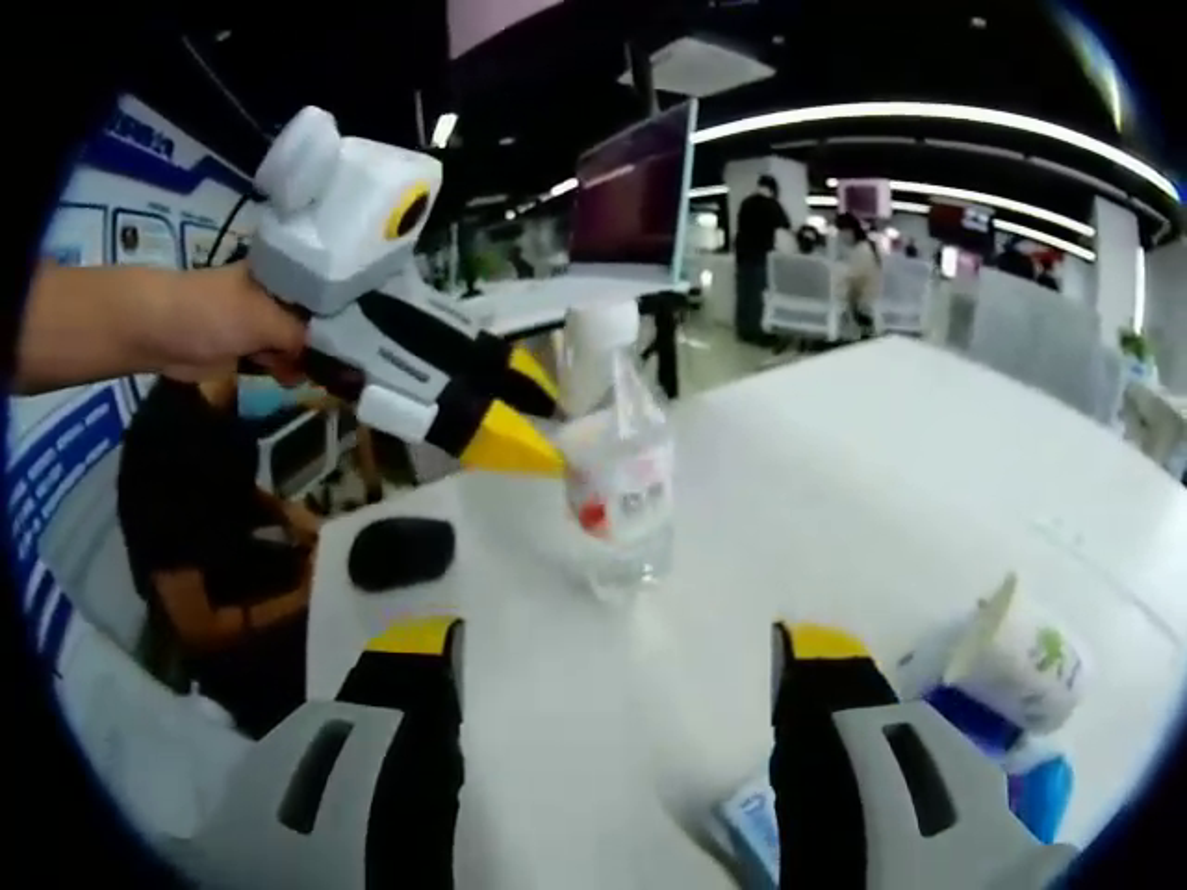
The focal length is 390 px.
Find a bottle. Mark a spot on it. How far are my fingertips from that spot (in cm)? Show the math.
Where the fingertips would meet: pixel (643, 612), depth ≈ 12.8 cm
Bottle: pixel (616, 436), depth ≈ 18.0 cm
Forward = object depth − fingertip depth = 18.0 − 12.8 = 5.2 cm
Right of the fingertips ≈ -0.9 cm
Down from the fingertips ≈ -6.2 cm
Straight-line distance = √(forward² + right² + down²) = √(5.2² + (-0.9)² + (-6.2)²) = 8.1 cm
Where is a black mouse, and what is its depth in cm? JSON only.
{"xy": [401, 551], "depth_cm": 26.5}
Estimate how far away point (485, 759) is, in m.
0.145
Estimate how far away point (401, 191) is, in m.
0.106
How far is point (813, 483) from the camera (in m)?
0.317
